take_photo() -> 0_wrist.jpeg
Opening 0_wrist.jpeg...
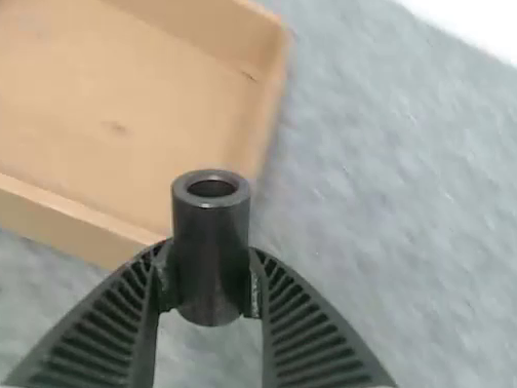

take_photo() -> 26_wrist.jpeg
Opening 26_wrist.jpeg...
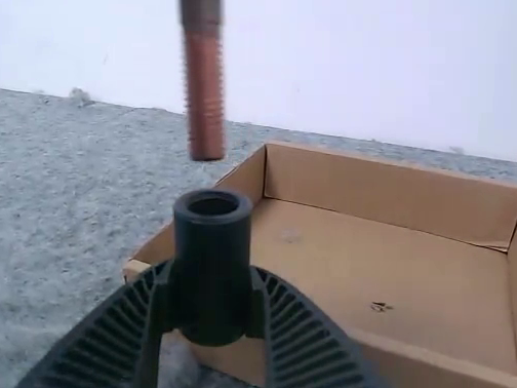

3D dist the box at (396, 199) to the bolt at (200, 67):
24 cm
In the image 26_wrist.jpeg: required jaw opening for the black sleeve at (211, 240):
2 cm
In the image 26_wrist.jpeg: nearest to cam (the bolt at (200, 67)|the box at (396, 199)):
the bolt
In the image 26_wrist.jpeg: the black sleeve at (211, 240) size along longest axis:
4 cm
